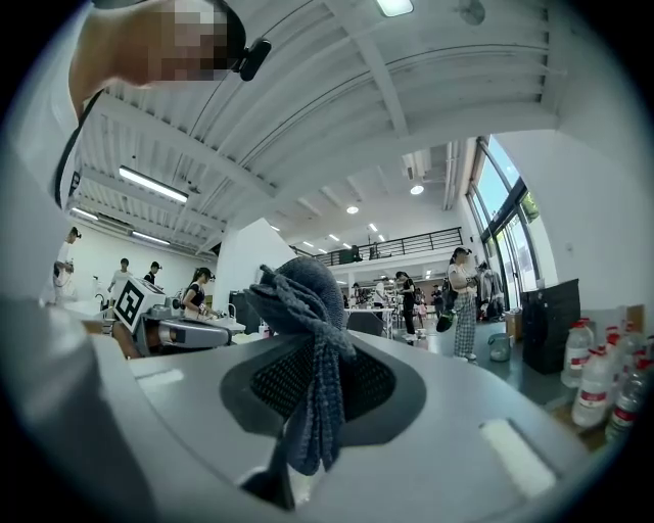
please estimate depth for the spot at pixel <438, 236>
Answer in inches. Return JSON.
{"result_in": 227.1}
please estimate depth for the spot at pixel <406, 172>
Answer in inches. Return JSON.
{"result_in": 185.3}
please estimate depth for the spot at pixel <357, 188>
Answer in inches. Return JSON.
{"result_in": 268.6}
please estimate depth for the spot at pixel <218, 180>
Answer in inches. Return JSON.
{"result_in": 78.2}
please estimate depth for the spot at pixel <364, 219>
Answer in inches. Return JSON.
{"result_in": 308.2}
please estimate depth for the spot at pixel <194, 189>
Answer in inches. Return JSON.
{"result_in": 63.8}
